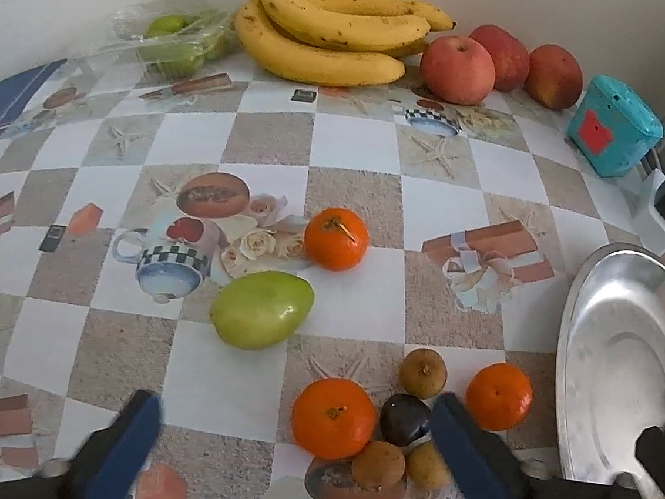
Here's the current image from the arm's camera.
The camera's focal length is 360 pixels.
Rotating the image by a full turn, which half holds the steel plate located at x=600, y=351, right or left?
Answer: Right
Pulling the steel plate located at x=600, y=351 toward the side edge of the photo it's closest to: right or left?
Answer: Right
